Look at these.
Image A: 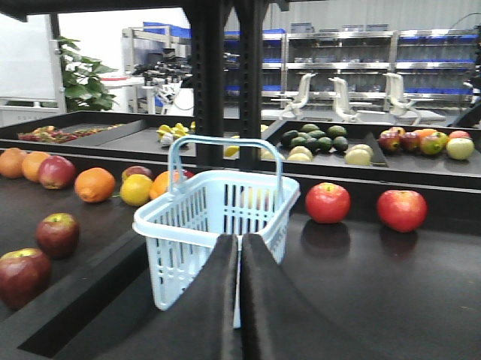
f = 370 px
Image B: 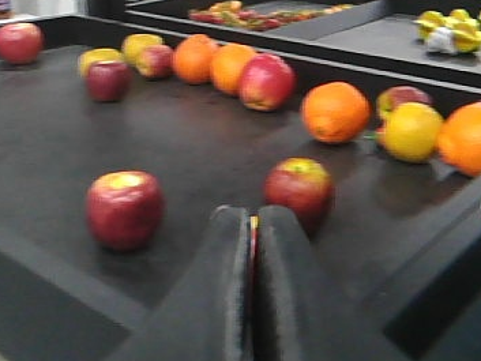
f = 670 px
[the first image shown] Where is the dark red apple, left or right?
left
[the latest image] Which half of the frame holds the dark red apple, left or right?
left
